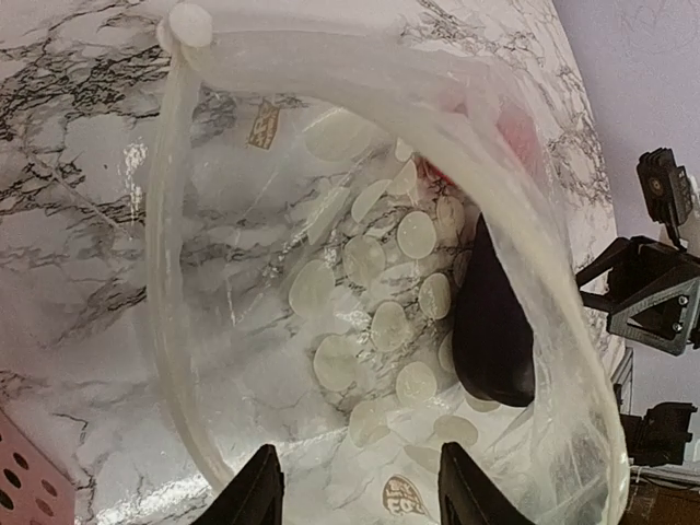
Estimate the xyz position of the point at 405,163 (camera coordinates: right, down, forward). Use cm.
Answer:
(3.1, -6.8, 23.0)

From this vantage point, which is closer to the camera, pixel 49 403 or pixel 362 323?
pixel 49 403

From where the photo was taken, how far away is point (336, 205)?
0.649 ft

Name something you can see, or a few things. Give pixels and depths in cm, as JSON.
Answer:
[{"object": "bag", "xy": [328, 272], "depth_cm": 19.3}]

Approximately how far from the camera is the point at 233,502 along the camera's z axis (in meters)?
0.06

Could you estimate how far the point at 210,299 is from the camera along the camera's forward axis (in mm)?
157

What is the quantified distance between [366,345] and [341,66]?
168mm

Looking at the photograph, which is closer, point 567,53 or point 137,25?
point 137,25

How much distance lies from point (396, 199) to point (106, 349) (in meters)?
0.18

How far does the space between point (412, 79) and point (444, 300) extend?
0.519ft

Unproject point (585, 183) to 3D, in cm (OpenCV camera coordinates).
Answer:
(31.7, -12.0, 43.6)

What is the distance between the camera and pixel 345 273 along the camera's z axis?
0.20 metres

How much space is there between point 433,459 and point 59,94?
30.5cm

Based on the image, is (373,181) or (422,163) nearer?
(373,181)

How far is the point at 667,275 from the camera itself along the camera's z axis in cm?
19.2

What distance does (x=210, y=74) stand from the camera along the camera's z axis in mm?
157

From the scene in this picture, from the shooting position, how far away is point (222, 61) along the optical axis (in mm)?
160

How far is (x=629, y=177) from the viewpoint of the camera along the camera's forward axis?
1.624 feet
